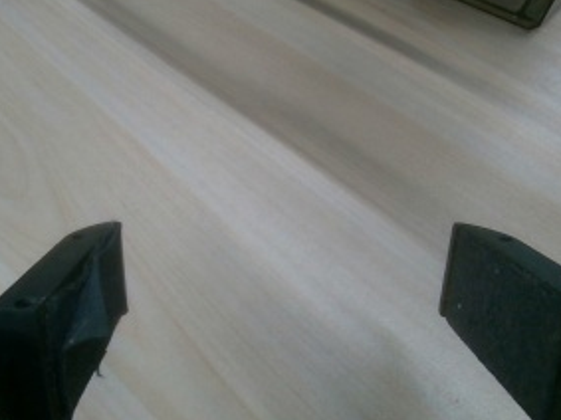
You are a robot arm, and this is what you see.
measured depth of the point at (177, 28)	20.6 centimetres.
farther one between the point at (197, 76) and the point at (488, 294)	The point at (197, 76).
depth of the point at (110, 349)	12.9 centimetres.
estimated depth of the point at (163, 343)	13.0 centimetres.
